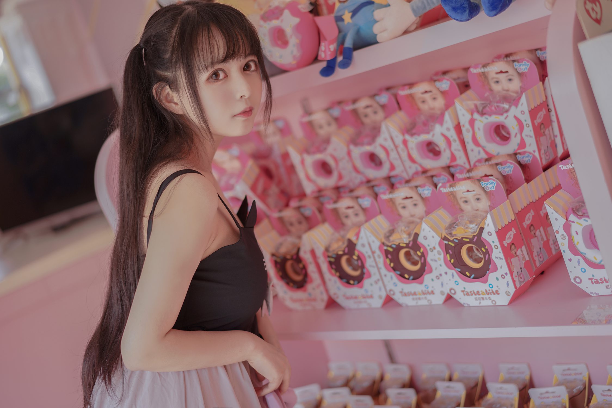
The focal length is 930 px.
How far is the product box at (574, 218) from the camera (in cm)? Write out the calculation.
Endpoints: (557, 164), (598, 295)
Real size ≈ 22.8 cm
Apparent size = √((598 - 557)² + (295 - 164)²) = 137 px
Distance from the camera = focal length × real size / apparent size = 930 × 22.8 / 137 = 154.8 cm
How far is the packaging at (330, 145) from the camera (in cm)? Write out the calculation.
Endpoints: (333, 105), (351, 188)
Real size ≈ 19.8 cm
Apparent size = √((351 - 333)² + (188 - 105)²) = 85 px
Distance from the camera = focal length × real size / apparent size = 930 × 19.8 / 85 = 216.6 cm
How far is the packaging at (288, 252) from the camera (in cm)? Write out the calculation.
Endpoints: (278, 212), (307, 310)
Real size ≈ 23.3 cm
Apparent size = √((307 - 278)² + (310 - 212)²) = 102 px
Distance from the camera = focal length × real size / apparent size = 930 × 23.3 / 102 = 212.4 cm
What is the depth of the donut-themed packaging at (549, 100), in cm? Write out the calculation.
Endpoints: (499, 54), (568, 157)
Real size ≈ 25.0 cm
Apparent size = √((568 - 499)² + (157 - 54)²) = 124 px
Distance from the camera = focal length × real size / apparent size = 930 × 25.0 / 124 = 187.5 cm
